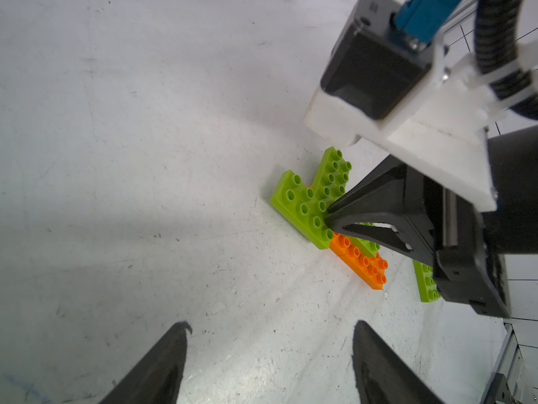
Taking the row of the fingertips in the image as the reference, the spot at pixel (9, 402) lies below it.
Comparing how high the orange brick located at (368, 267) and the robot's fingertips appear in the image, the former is higher.
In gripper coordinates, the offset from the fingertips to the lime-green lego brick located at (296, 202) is 0.030 m to the right, 0.005 m up and 0.099 m forward.
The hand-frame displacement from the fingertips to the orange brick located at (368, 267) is 0.111 m to the right, 0.072 m down and 0.114 m forward.
